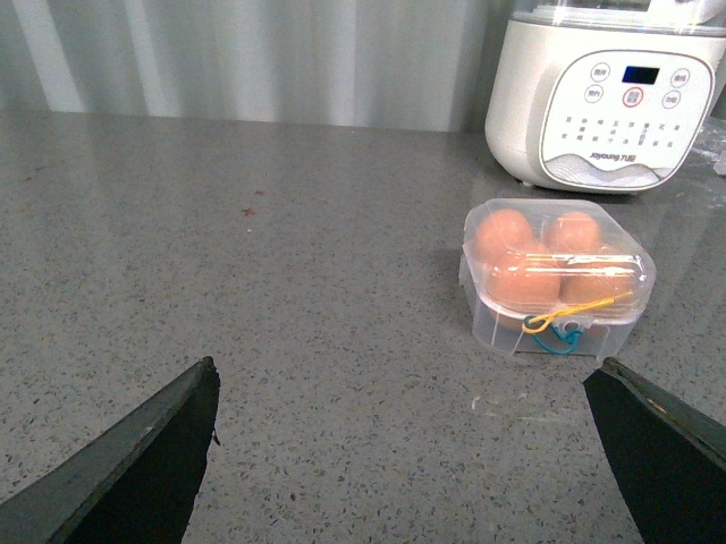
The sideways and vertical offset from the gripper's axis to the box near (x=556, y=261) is 0.101 metres right and 0.050 metres down.
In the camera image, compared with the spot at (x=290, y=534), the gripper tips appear higher.
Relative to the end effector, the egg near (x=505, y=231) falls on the right.
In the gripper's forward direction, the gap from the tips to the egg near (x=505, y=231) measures 0.181 metres.
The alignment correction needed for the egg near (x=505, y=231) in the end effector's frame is 0.080 metres right and 0.046 metres down.
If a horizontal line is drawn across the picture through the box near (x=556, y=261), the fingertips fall below it.
